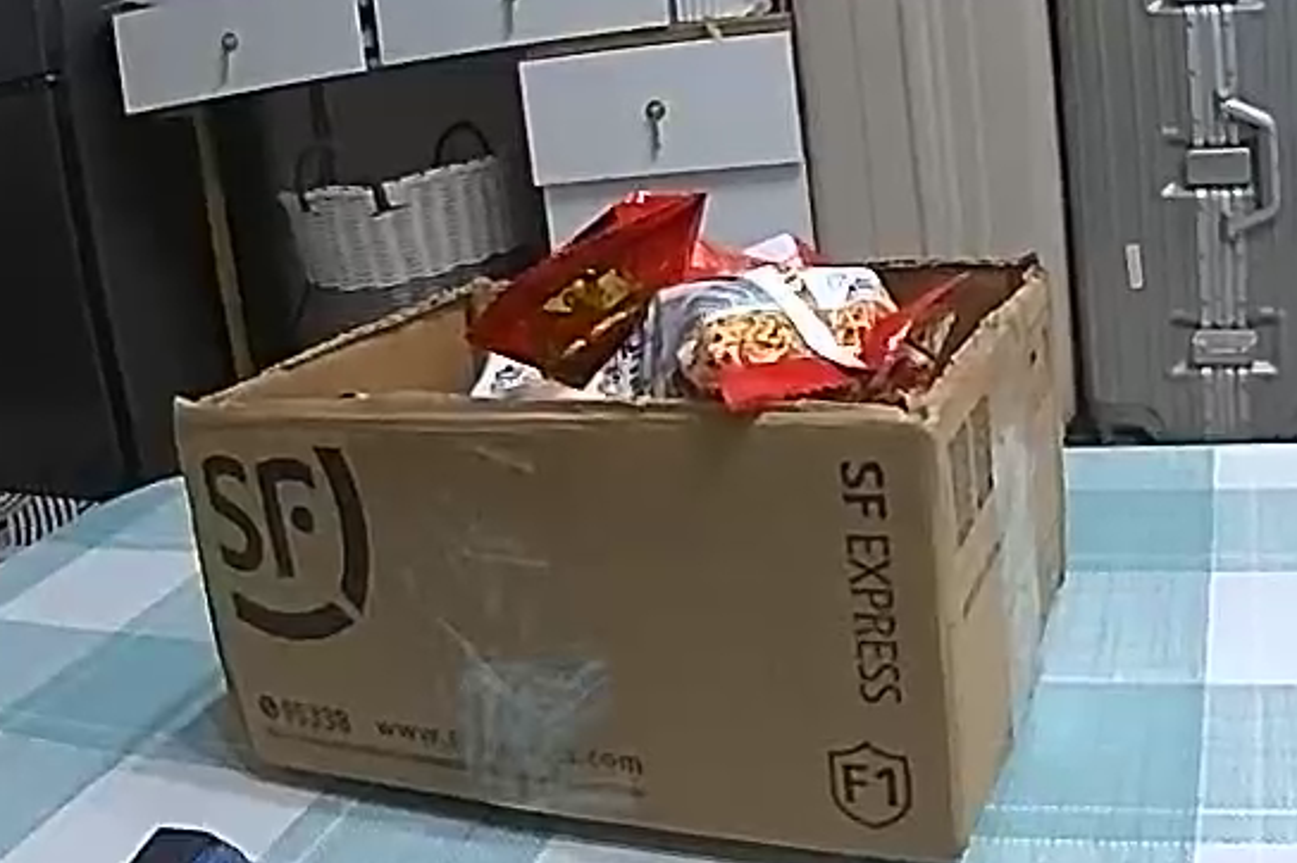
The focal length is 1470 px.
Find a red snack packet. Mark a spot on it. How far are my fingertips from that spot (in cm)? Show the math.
Where the fingertips would meet: at (881, 845), depth ≈ 12.9 cm
Red snack packet: at (597, 282), depth ≈ 37.2 cm
Forward = object depth - fingertip depth = 37.2 - 12.9 = 24.3 cm
Right of the fingertips ≈ -7.1 cm
Down from the fingertips ≈ -7.8 cm
Total distance = √(forward² + right² + down²) = √(24.3² + (-7.1)² + (-7.8)²) = 26.5 cm
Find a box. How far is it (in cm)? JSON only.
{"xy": [585, 616], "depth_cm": 34.3}
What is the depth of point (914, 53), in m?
1.840
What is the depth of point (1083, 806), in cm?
36.6
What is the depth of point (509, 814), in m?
0.380
